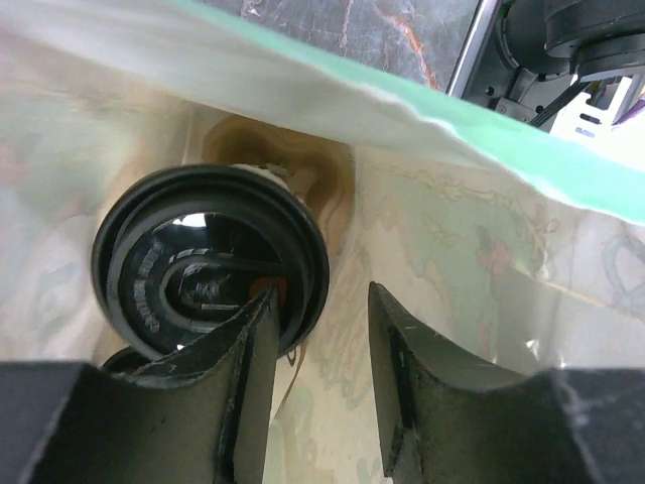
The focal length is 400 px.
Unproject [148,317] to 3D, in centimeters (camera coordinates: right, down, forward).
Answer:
(-6.9, 2.8, 15.1)

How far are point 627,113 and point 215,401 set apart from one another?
0.365m

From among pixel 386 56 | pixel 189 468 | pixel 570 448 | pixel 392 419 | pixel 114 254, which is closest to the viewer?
pixel 570 448

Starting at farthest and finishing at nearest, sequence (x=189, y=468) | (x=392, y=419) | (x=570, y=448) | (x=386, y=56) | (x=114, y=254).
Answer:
(x=386, y=56), (x=114, y=254), (x=392, y=419), (x=189, y=468), (x=570, y=448)

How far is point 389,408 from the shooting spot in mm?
95

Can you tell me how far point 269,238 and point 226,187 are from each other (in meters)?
0.025

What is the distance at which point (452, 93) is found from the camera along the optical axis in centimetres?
29.4

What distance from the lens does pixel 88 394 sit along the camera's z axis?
1.44 inches

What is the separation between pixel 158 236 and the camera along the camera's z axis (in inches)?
5.73

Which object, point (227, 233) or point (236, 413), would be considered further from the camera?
point (227, 233)

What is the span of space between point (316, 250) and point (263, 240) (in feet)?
0.071

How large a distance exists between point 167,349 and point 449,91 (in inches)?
10.19

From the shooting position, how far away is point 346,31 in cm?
28.3

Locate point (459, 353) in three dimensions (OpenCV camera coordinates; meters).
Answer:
(0.028, 0.023, 0.084)

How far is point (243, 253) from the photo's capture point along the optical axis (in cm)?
15.1

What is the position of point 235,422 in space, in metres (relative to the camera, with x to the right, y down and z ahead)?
(-0.018, 0.035, 0.077)

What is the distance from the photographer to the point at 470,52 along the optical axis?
11.35 inches

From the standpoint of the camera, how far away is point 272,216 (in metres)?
0.149

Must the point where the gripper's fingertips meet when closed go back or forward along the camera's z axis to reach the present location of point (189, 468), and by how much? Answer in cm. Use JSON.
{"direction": "back", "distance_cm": 8.9}

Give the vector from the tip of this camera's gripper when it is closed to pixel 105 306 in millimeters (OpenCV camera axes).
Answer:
(-85, 6, 3)

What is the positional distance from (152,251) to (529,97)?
0.283 metres

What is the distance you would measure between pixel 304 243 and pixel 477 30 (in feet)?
0.767

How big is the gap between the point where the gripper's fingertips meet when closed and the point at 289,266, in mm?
16

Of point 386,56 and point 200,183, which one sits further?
point 386,56

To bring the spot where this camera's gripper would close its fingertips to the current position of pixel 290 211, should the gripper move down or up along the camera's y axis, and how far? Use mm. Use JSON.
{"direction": "up", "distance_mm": 31}

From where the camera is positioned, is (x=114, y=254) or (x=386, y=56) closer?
(x=114, y=254)

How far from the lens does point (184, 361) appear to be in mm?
79
